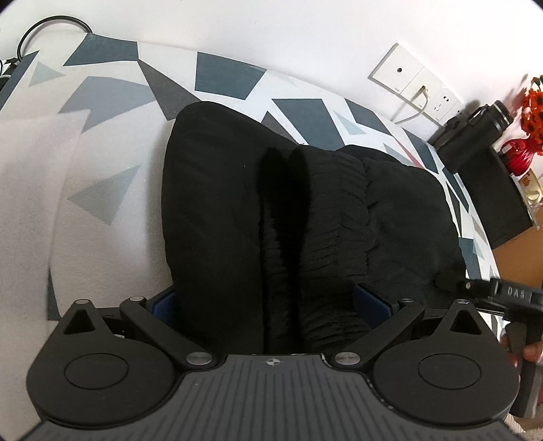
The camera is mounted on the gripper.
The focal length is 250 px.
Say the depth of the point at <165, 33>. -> 11 in
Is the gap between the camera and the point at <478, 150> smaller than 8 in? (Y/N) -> N
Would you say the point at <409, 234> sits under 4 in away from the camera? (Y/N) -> N
